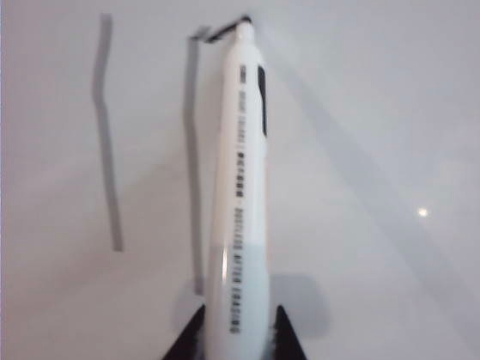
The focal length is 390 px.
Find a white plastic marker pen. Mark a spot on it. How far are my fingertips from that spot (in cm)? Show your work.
Where the fingertips would meet: pixel (243, 314), depth ≈ 9.6 cm
White plastic marker pen: pixel (237, 286), depth ≈ 8.4 cm
Forward = object depth - fingertip depth = 8.4 - 9.6 = -1.2 cm
Right of the fingertips ≈ 0.0 cm
Down from the fingertips ≈ -1.1 cm
Straight-line distance = √(forward² + right² + down²) = √((-1.2)² + 0.0² + (-1.1)²) = 1.6 cm
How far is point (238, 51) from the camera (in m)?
0.11
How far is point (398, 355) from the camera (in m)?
0.19
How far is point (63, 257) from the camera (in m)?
0.23
